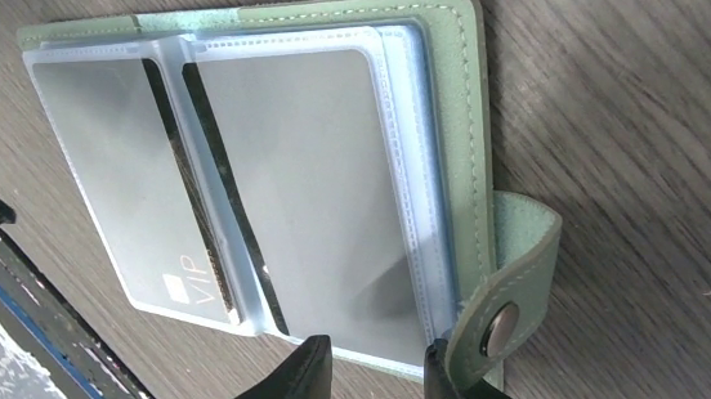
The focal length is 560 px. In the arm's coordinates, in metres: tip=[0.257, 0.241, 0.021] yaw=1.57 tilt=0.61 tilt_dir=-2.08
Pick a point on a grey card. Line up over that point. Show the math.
Grey card: pixel (291, 101)
Spot straight below the gripper: (386, 337)
Gap right in the picture ~ -0.021 m
Gap up in the picture ~ 0.063 m
Picture right, in the arm's axes = (cos(yaw), sin(yaw)) = (cos(1.57), sin(1.57)) = (0.001, 1.000)
Picture up, in the arm's axes = (-sin(yaw), cos(yaw)) = (-1.000, 0.001)
Move = gap right * picture right + gap up * picture up = -0.021 * (0.001, 1.000) + 0.063 * (-1.000, 0.001) = (-0.063, -0.021) m
Target = tip + move = (0.257, 0.241) + (-0.063, -0.021) = (0.194, 0.220) m
Distance to move = sqrt((-0.063)**2 + (-0.021)**2) = 0.066 m
Already lined up (within 0.02 m)? 0.066 >= 0.02, so no
